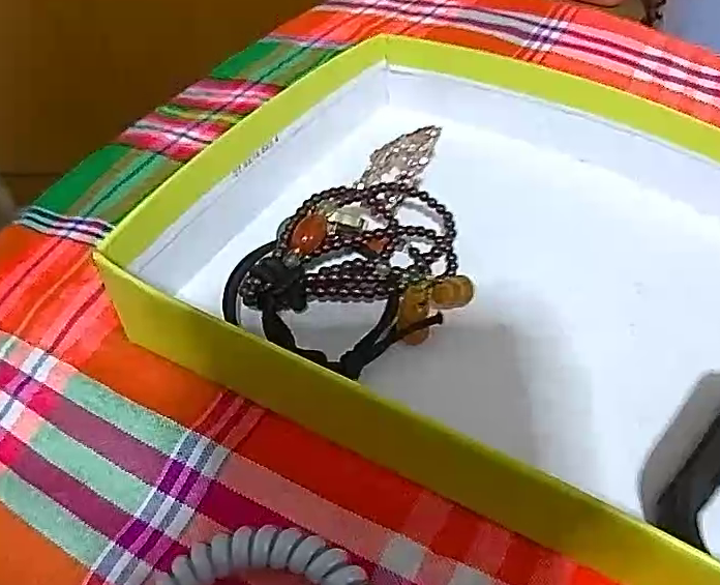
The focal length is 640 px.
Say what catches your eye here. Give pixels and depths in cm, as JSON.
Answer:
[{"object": "yellow tray", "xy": [466, 485], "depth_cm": 12.4}]

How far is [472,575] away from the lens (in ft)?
0.40

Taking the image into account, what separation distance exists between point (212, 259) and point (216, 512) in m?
0.08

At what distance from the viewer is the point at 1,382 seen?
170mm

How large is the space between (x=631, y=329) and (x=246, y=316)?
0.11m

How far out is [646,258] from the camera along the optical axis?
18.6cm

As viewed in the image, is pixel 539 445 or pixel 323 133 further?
pixel 323 133

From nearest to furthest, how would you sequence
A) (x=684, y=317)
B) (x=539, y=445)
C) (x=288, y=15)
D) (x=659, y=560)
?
(x=659, y=560)
(x=539, y=445)
(x=684, y=317)
(x=288, y=15)

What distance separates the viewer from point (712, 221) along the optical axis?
0.20 m

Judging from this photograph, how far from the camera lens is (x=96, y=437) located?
0.502 feet

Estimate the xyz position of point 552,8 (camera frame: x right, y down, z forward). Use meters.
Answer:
(0.108, -0.172, 0.337)

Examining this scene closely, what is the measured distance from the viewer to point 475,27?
31.9cm

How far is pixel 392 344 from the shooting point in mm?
165

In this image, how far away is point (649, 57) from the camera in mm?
298

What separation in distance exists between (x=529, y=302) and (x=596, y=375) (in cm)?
2.9

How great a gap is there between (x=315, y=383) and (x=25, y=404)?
0.309ft

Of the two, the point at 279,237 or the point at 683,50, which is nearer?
the point at 279,237

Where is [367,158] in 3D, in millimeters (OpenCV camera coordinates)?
(3, -48, 225)
